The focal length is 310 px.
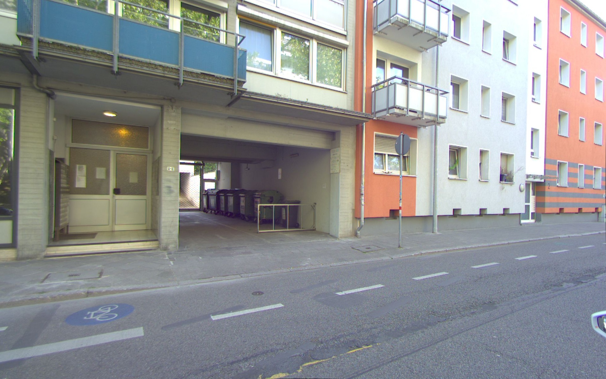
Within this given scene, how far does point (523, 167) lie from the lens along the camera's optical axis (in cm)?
1586

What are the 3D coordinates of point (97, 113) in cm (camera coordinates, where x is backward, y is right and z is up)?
(-834, -559, 203)

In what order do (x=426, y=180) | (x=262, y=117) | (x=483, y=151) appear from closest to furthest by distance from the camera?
1. (x=262, y=117)
2. (x=426, y=180)
3. (x=483, y=151)

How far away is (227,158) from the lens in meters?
16.0

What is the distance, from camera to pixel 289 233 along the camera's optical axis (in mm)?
9962

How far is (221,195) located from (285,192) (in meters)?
5.01

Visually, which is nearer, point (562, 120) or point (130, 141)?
point (130, 141)

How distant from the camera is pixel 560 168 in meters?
18.2

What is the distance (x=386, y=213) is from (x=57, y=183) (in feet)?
31.0

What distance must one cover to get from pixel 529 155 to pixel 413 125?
29.3 ft

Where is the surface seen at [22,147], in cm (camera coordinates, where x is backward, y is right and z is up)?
(-611, -556, 84)

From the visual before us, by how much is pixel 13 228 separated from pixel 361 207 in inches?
344

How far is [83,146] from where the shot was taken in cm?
866

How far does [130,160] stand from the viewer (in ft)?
30.3

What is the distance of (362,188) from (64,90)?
819 cm

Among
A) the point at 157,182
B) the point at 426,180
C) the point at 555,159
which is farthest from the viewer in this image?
the point at 555,159

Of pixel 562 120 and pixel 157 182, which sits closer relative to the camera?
pixel 157 182

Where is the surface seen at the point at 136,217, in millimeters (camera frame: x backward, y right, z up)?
(-9356, -5091, -738)

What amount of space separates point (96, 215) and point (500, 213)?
54.5ft

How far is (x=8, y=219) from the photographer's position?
613 cm

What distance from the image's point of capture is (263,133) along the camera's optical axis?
9.32m

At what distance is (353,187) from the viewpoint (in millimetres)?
10354

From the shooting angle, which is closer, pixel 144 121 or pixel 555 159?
pixel 144 121
